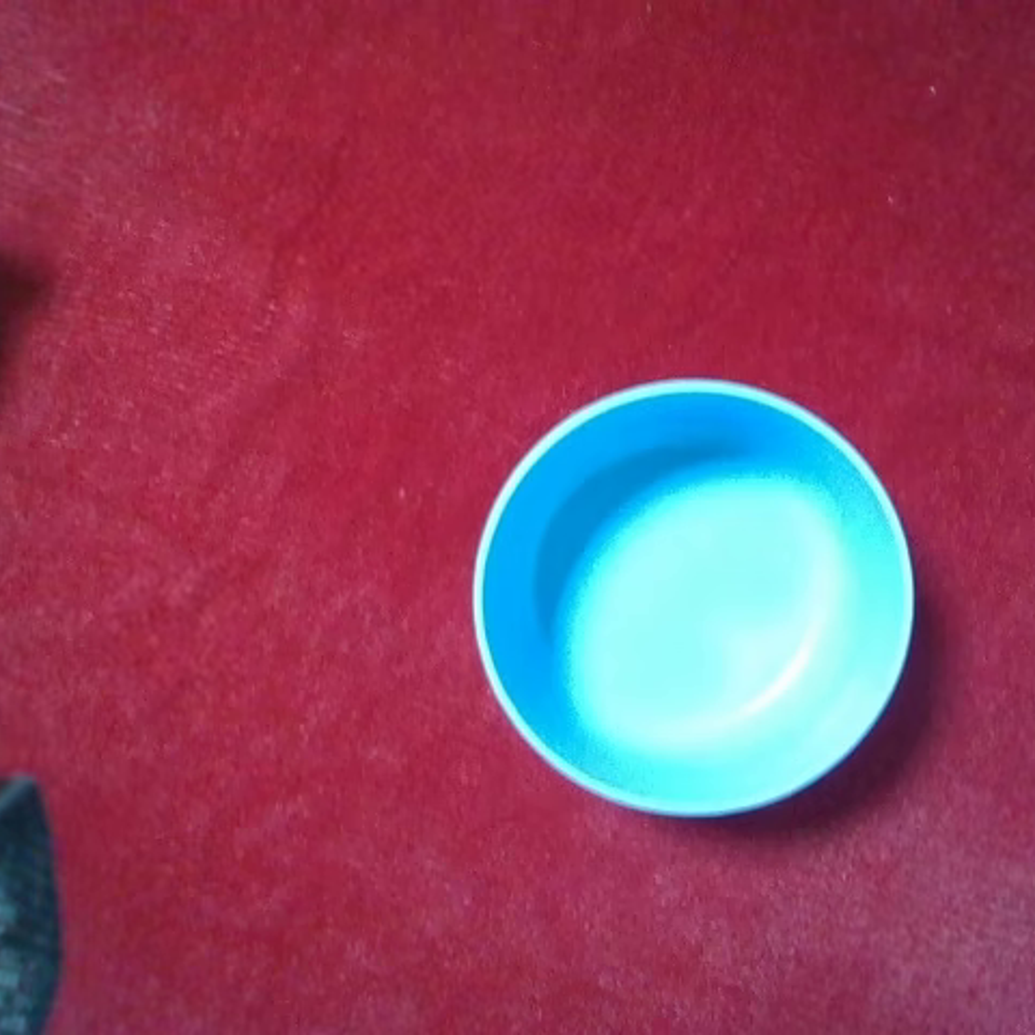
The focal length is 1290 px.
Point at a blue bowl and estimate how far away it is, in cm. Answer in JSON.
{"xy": [695, 581], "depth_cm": 39.2}
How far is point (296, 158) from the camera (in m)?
0.397
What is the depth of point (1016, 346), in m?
0.394
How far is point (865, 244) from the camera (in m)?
0.395
